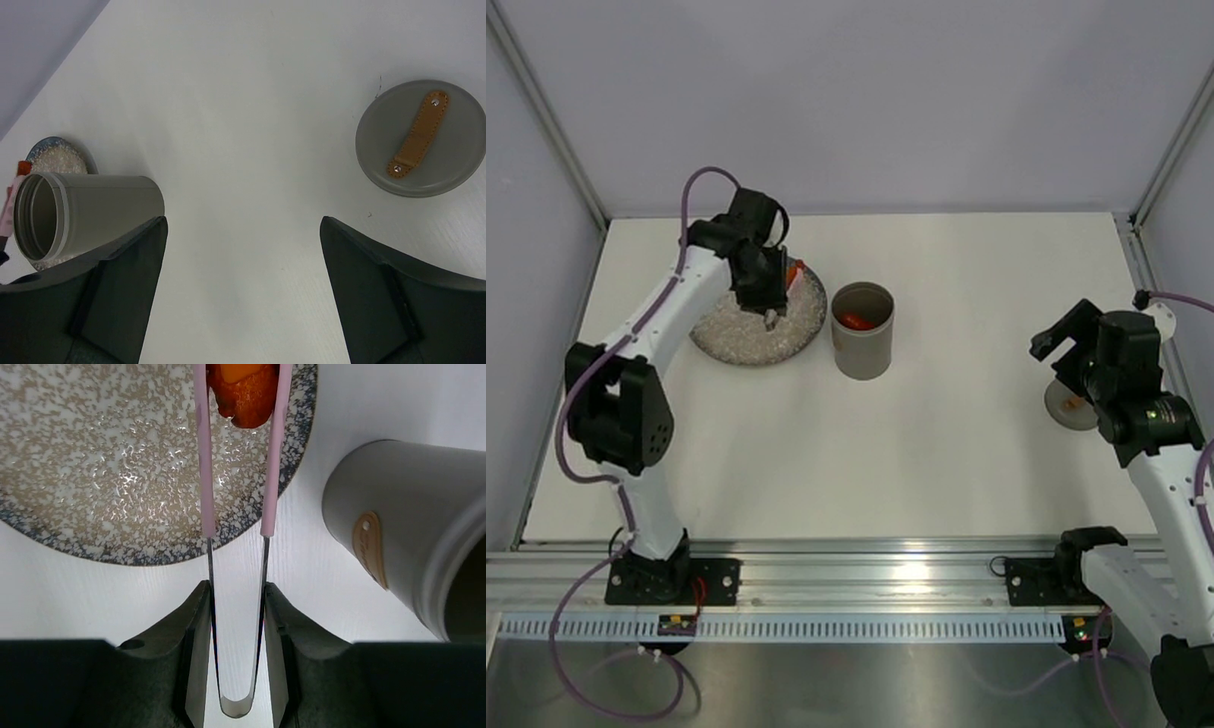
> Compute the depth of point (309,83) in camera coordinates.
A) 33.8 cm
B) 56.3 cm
A
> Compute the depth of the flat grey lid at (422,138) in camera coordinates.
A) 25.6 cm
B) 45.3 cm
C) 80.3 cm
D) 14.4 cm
A
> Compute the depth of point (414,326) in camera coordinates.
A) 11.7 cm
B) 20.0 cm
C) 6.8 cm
C
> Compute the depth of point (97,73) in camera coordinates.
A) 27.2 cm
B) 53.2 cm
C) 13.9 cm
B
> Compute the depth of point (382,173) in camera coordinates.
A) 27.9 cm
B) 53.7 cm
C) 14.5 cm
A
